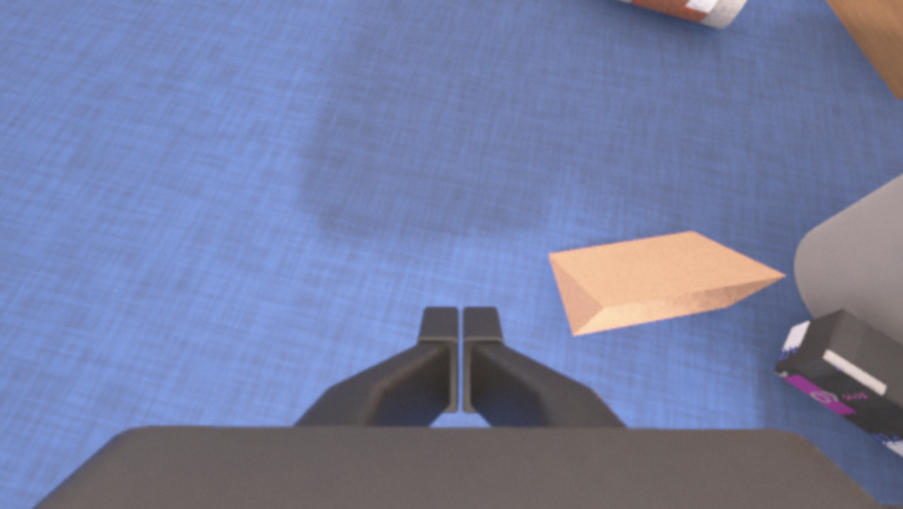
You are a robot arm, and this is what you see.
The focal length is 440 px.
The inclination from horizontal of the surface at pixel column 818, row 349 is 89 deg.
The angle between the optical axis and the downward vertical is 26 deg.
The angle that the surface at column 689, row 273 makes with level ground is 42 deg.
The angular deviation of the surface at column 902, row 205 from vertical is 1 deg.
